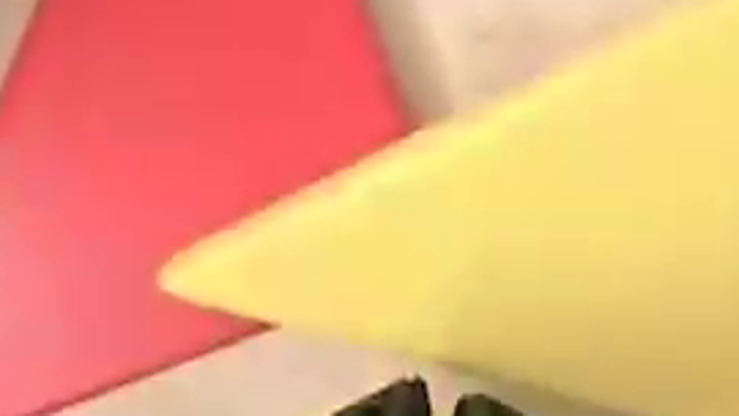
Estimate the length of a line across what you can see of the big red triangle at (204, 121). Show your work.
Actual size ≈ 3.6 cm
Opposite edges: (23, 47), (327, 171)
Size in the image = √((327 − 23)² + (171 − 47)²) = 328 px
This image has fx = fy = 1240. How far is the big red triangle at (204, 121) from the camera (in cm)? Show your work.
Depth = focal length × actual size ÷ size in the image = 1240 × 3.6 ÷ 328 = 13.6 cm
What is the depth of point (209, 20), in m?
0.14
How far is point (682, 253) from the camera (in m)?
0.14
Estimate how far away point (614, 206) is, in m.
0.14
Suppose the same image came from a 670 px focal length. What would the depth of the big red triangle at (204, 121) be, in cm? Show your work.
Depth = focal length × actual size ÷ size in the image = 670 × 3.6 ÷ 328 = 7.4 cm
